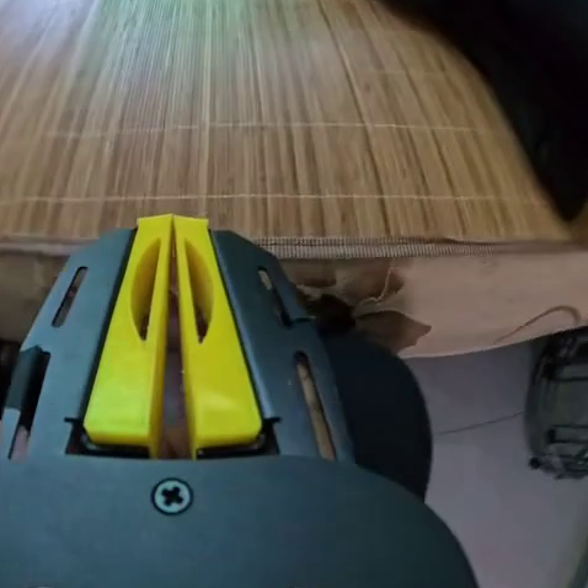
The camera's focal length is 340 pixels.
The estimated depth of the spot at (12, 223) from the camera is 22.8cm.
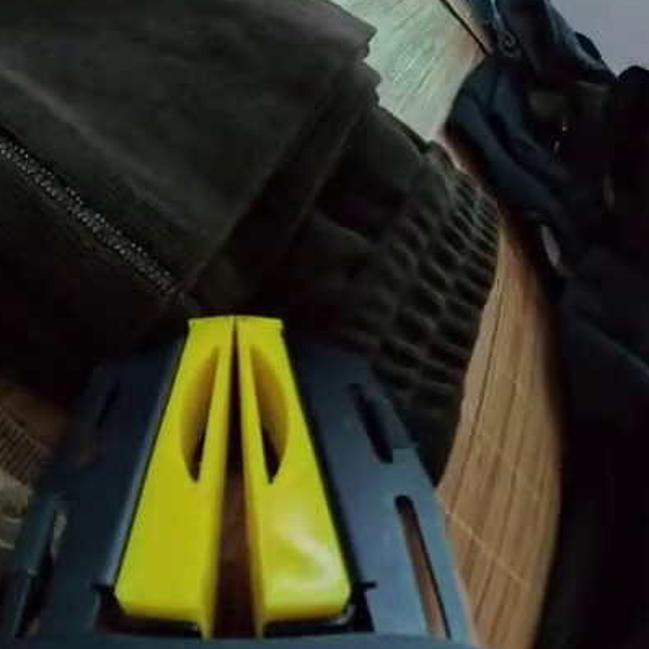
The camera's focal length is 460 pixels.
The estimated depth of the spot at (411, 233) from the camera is 21.2cm.
